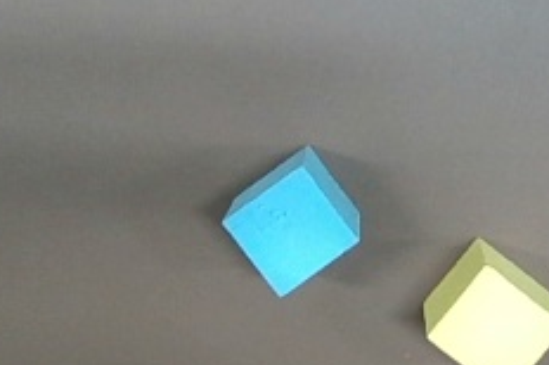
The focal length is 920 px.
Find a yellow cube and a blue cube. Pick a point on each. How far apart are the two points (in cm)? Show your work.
Yellow cube: at (488, 316), depth ≈ 55.4 cm
Blue cube: at (294, 221), depth ≈ 54.9 cm
Difference across the image ≈ 13.1 cm
Depth difference = 55.4 - 54.9 = 0.5 cm
Straight-line distance = sqrt(difference across the image^2 + depth difference^2) = sqrt(13.1^2 + 0.5^2) = 13.1 cm
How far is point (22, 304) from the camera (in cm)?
61.4
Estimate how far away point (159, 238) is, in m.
0.608
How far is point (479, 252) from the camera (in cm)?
58.8
